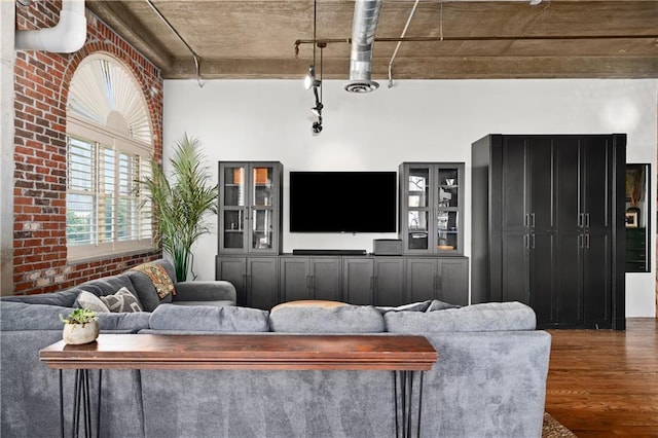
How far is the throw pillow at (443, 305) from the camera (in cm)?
257.0
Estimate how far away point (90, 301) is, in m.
2.891
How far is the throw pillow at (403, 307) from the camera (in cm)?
263.7
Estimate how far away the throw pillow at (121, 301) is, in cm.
331.2
